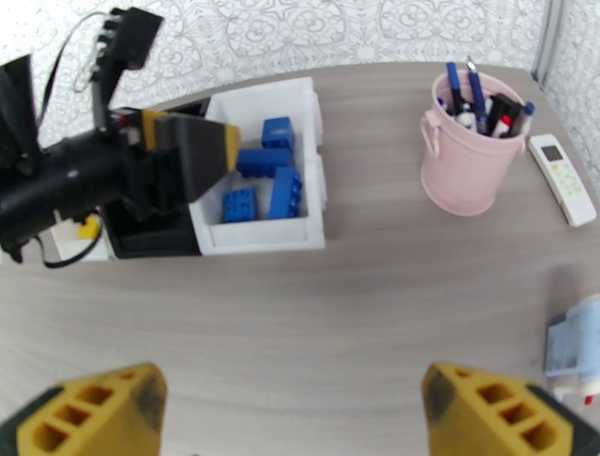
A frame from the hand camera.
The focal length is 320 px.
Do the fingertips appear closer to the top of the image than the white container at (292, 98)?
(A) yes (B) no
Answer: B
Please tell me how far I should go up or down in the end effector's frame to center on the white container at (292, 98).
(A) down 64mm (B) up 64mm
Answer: B
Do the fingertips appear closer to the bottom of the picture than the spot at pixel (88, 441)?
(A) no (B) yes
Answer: A
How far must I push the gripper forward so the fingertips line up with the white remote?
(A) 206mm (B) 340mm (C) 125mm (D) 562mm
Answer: A
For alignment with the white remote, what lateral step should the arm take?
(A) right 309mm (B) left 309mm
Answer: A
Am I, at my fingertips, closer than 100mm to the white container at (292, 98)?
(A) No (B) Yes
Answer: A
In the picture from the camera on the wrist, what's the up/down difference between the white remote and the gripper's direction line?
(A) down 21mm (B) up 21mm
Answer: B
